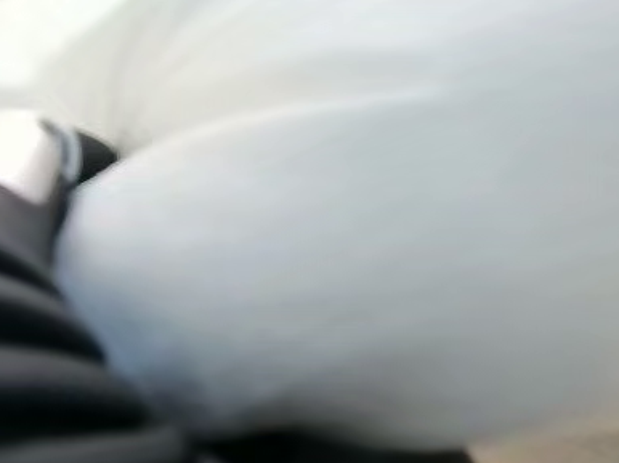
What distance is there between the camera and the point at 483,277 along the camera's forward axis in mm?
90

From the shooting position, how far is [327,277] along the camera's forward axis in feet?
0.29

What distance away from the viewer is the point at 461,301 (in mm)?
90

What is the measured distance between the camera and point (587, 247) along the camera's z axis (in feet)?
0.31

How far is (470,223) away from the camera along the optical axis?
3.54 inches

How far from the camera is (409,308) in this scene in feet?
0.29

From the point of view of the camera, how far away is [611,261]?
93 millimetres

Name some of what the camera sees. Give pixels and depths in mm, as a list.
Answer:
- white cloth (416, 260): 89 mm
